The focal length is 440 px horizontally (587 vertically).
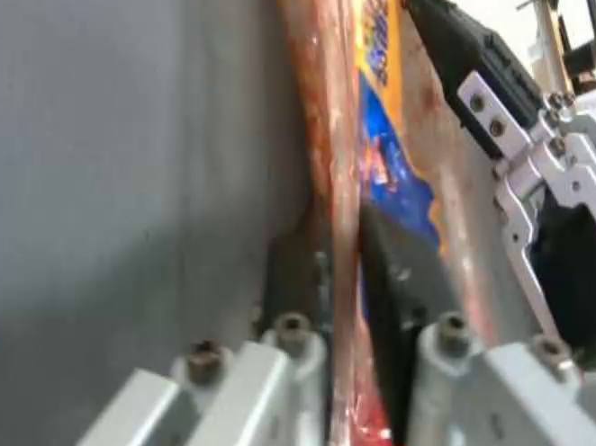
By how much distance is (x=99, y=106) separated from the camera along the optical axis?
9.9cm

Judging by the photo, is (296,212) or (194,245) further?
(296,212)

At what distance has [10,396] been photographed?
7.5cm

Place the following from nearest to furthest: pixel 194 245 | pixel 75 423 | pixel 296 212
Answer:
pixel 75 423 → pixel 194 245 → pixel 296 212

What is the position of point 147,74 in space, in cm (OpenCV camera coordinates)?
(-3.8, -2.8, 11.1)

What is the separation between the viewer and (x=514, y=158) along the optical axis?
0.542 ft

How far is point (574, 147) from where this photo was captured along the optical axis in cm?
15.2

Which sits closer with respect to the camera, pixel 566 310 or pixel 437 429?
pixel 437 429

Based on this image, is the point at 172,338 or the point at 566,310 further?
the point at 566,310

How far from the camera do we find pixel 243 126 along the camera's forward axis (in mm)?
135

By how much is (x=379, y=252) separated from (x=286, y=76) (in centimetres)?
6.7

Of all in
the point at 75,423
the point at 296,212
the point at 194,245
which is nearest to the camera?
the point at 75,423

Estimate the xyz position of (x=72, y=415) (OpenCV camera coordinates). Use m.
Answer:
(-0.042, 0.027, 0.081)

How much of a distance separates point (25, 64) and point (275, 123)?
76 mm

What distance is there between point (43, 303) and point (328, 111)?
87 millimetres

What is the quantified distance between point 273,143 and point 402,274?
5.9 centimetres

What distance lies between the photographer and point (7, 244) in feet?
0.259

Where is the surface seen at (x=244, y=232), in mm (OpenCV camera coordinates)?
(-15, 2, 125)

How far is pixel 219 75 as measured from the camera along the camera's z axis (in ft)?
0.432

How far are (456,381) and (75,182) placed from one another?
8.4 centimetres

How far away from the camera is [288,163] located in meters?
0.148

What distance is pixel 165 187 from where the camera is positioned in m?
0.108

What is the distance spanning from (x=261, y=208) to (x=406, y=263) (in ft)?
0.152
